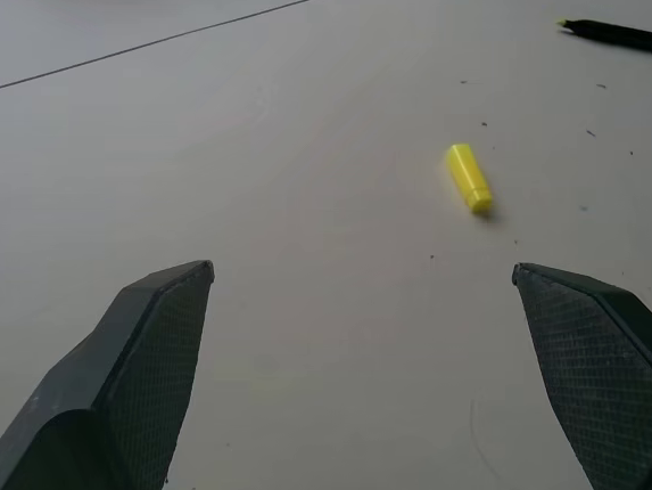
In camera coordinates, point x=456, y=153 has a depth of 219 mm.
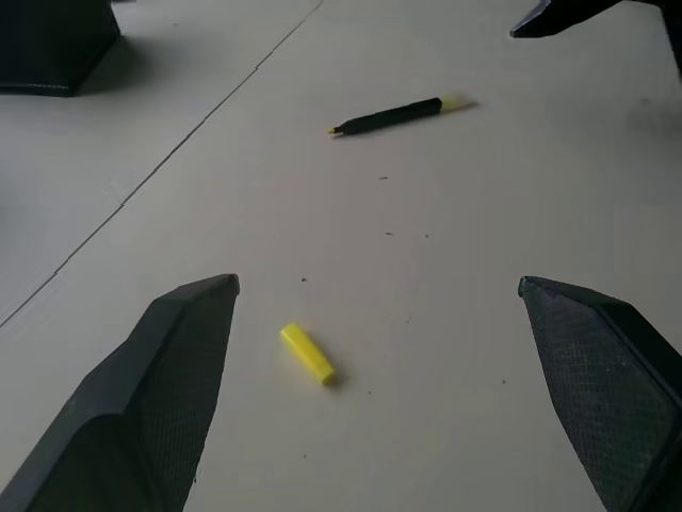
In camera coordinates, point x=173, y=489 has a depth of 66 mm.
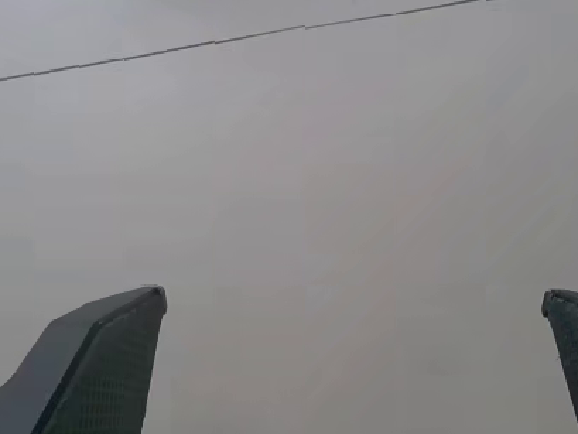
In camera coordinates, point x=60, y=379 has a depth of 63 mm.
